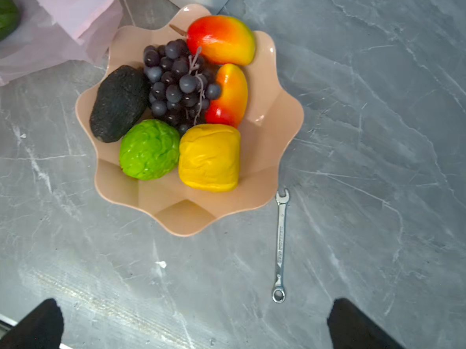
1. In reach or out of reach: with a 0.1m straight-line reach from the fingertips, is the yellow fruit near (209, 146) within reach?
No
2. keeping the gripper still, which horizontal direction in the frame should the plastic bag near (64, 5) go to line up with it?
Right
3. As seen in the frame, on which horizontal side of the lime-green fruit near (148, 154) are the fingertips?
Right
4. Image-space vertical direction of the peach plate near (185, 208) relative to the plastic bag near (64, 5): up or down?
Down
